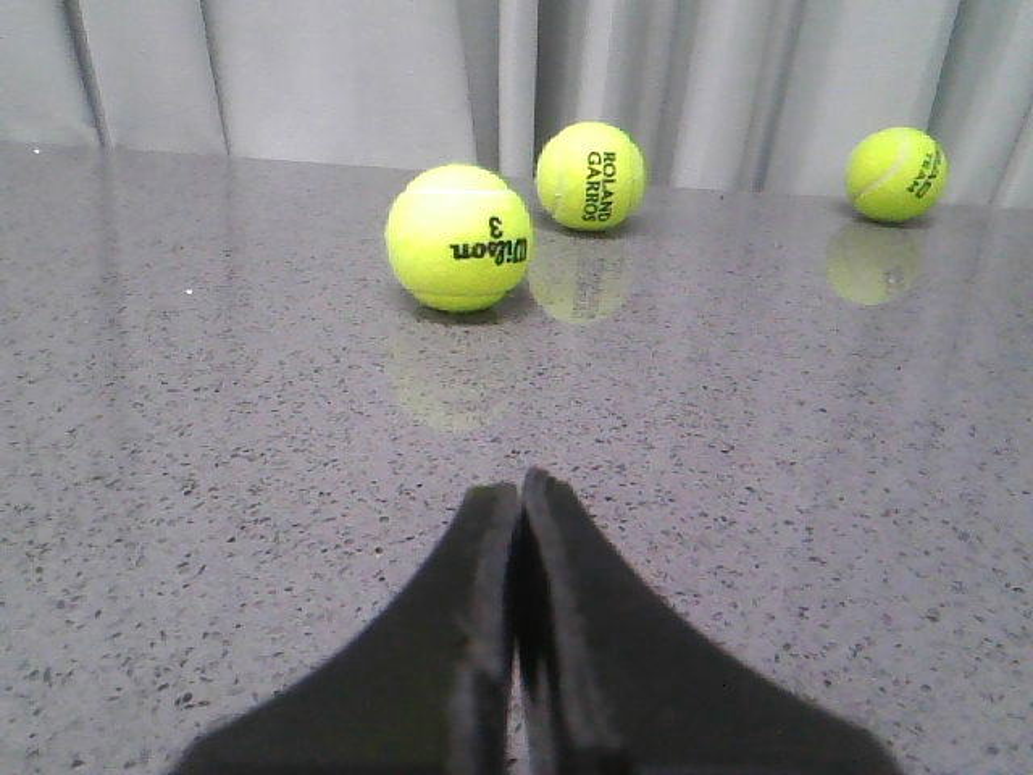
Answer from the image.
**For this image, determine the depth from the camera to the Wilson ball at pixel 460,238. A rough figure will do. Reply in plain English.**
The Wilson ball at pixel 460,238 has a depth from the camera of 337 millimeters.

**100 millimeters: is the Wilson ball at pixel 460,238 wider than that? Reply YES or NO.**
NO

